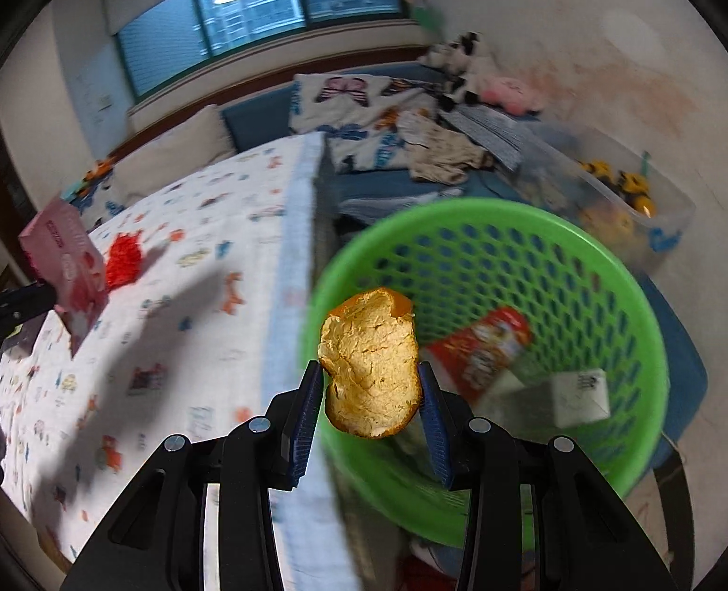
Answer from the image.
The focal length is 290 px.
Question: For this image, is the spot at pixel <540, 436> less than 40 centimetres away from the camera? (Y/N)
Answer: Y

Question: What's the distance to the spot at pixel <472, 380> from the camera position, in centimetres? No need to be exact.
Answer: 26 centimetres

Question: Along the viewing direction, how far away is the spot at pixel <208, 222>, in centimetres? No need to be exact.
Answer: 33 centimetres

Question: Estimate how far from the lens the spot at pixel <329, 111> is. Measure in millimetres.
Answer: 944 millimetres

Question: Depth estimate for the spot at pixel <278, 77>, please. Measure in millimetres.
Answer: 1117 millimetres

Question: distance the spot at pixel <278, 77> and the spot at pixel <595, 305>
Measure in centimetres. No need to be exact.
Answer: 157 centimetres

